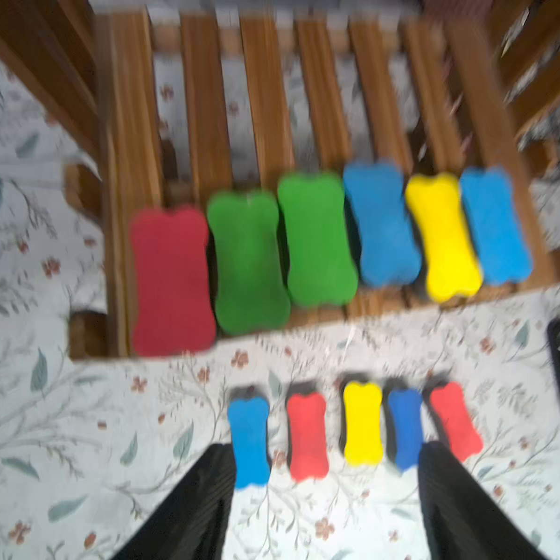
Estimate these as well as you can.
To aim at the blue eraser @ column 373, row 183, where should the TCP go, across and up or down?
3.0 centimetres right, 5.3 centimetres up
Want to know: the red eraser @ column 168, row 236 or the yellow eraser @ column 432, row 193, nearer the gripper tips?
the red eraser
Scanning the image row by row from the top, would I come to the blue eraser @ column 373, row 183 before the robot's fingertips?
yes
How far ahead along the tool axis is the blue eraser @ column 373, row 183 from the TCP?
12.2 centimetres
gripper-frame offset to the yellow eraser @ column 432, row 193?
6.6 centimetres right, 4.7 centimetres up, 12.6 centimetres forward
